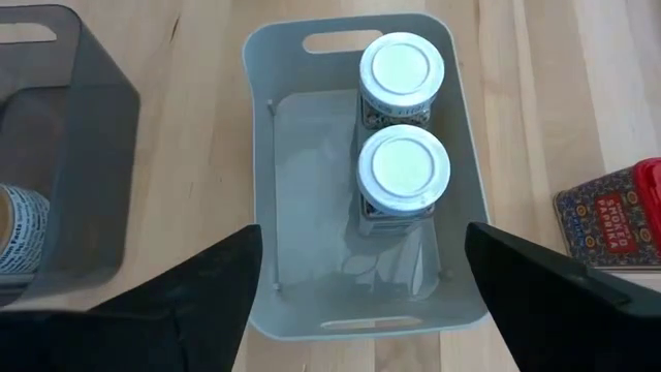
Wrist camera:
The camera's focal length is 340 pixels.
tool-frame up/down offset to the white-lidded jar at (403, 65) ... 5.3 cm up
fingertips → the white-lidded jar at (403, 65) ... 11.0 cm
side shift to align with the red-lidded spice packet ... 16.9 cm to the right
